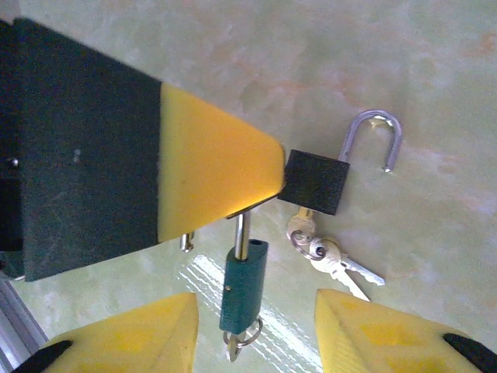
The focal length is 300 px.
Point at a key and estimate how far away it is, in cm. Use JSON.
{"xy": [303, 223], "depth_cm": 16.4}
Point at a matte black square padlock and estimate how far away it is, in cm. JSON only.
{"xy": [314, 178], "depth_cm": 15.5}
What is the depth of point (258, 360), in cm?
17.0
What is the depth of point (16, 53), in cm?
6.4
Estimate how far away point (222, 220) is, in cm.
18.7
